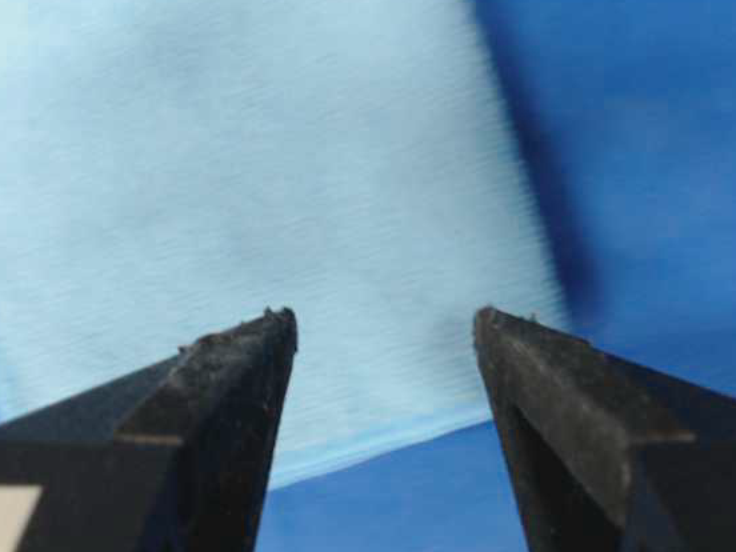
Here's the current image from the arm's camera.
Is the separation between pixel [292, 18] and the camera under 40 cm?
yes

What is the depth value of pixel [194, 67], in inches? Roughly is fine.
Estimated at 8 in.

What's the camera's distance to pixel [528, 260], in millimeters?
About 209 mm from the camera.

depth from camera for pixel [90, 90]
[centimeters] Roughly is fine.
21 cm.

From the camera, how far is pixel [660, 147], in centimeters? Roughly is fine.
The camera is 21 cm from pixel [660, 147].

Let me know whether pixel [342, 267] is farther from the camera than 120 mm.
yes

